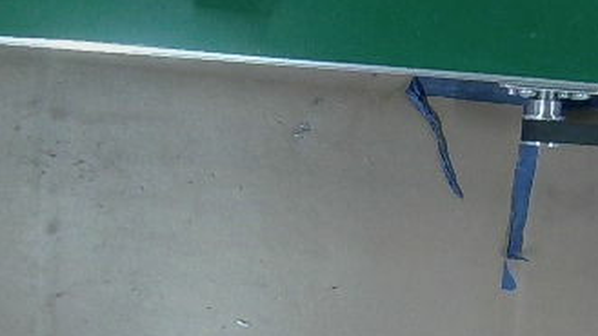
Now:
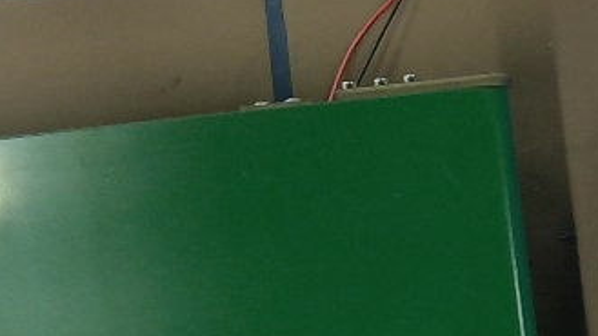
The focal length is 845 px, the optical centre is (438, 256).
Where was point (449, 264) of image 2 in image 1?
out of view
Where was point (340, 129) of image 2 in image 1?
out of view
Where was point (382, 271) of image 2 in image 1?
out of view
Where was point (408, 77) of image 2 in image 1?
out of view
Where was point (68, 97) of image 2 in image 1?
out of view
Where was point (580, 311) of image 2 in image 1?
out of view
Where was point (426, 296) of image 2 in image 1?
out of view
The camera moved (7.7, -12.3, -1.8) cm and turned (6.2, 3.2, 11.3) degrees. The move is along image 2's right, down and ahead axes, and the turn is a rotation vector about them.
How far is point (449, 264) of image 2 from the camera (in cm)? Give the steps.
Same point in image 1: out of view, so can't triangulate
Depth by eye ≈ 39.1 cm
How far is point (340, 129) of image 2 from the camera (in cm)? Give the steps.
Same point in image 1: out of view, so can't triangulate
Depth by eye ≈ 38.4 cm
